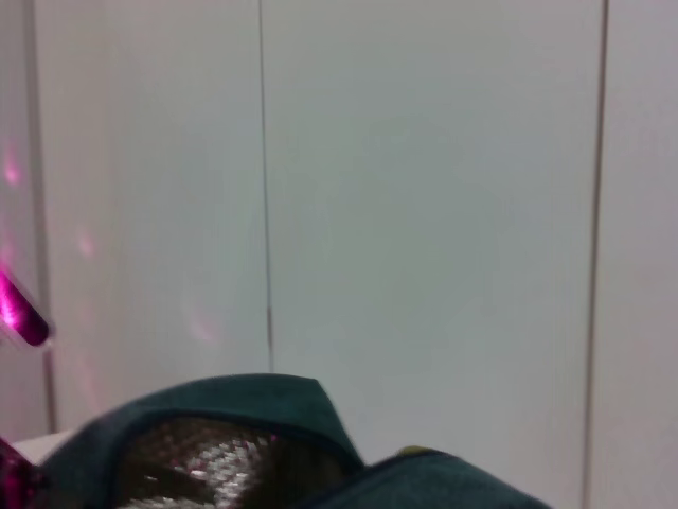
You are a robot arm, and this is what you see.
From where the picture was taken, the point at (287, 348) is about 27 inches away.
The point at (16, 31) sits 49 inches from the camera.
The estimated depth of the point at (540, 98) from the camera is 17 inches.
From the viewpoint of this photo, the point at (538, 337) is 18 inches away.
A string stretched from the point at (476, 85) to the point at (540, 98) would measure 2 inches.
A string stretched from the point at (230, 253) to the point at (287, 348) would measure 5 inches.
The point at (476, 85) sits 19 inches from the camera.
